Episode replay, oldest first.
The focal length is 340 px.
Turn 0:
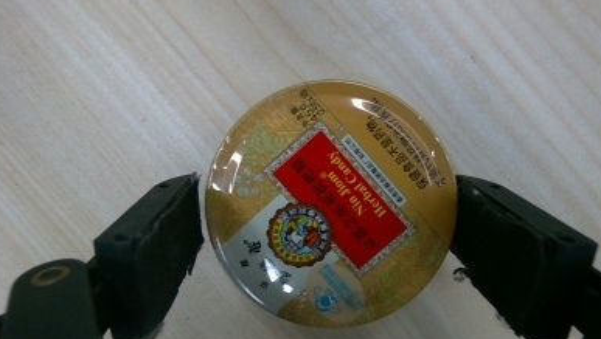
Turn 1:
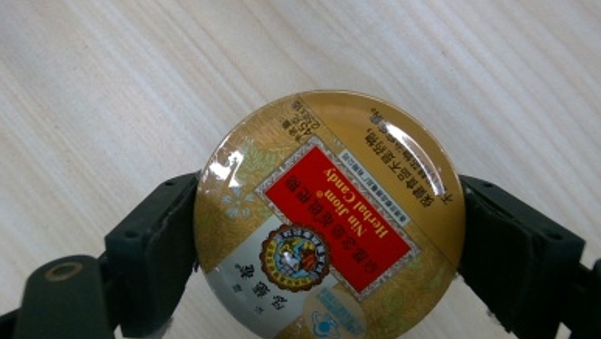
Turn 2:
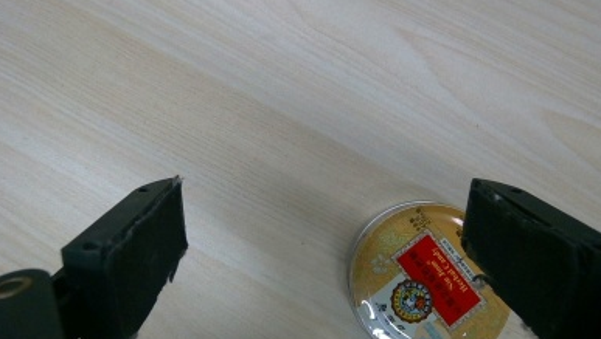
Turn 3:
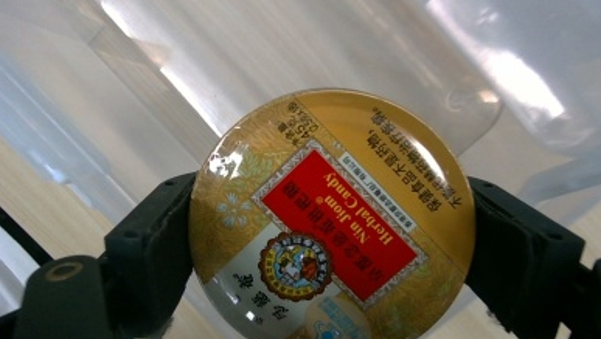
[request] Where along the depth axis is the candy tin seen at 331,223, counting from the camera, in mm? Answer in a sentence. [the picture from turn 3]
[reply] The candy tin seen at 331,223 appears at a camera distance of 78 mm.
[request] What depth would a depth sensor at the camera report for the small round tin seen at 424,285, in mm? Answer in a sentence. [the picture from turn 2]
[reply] The small round tin seen at 424,285 lies at roughly 144 mm from the camera.
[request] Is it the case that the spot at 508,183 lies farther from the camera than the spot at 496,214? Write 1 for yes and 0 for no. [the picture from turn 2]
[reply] 1
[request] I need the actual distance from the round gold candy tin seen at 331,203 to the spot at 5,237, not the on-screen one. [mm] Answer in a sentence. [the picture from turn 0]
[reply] The 3D distance between the round gold candy tin seen at 331,203 and the spot at 5,237 comes to 116 mm.
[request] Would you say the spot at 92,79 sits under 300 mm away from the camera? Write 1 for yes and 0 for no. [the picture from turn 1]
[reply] 1
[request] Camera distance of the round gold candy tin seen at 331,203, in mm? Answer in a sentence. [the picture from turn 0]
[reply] The camera sees the round gold candy tin seen at 331,203 at a depth of 89 mm.
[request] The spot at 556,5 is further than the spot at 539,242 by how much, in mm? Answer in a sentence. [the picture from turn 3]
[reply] From the viewpoint, the spot at 556,5 is farther than the spot at 539,242 by approximately 134 mm.
